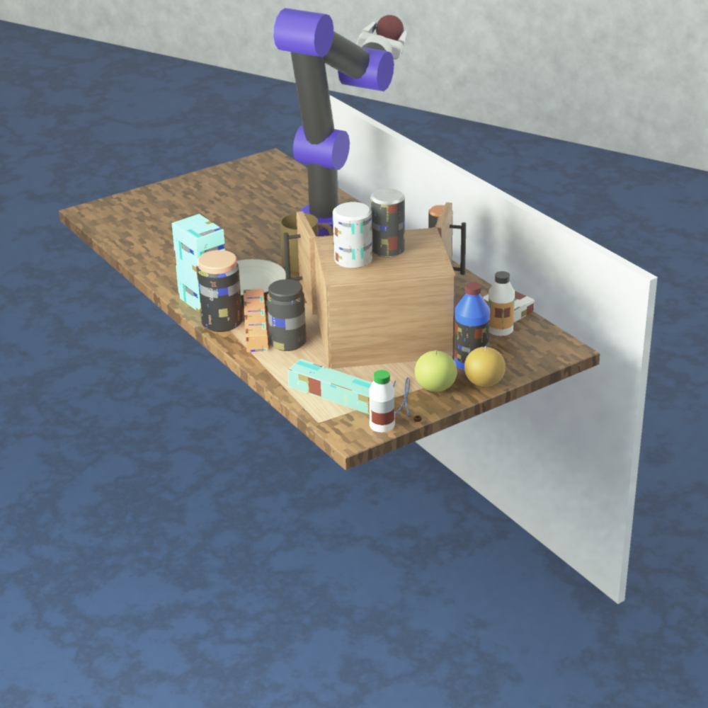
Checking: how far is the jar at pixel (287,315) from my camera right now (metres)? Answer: 2.89 m.
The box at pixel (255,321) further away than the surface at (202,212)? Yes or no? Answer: No.
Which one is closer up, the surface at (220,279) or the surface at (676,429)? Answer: The surface at (220,279).
